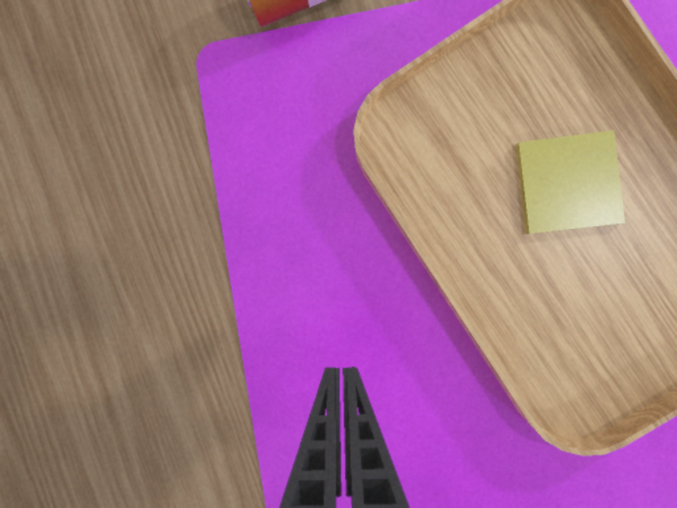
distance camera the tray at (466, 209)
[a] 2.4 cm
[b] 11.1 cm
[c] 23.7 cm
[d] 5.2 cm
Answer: c
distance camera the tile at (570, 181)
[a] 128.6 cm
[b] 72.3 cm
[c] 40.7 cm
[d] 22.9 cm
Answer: d
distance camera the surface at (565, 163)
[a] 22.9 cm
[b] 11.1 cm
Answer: a
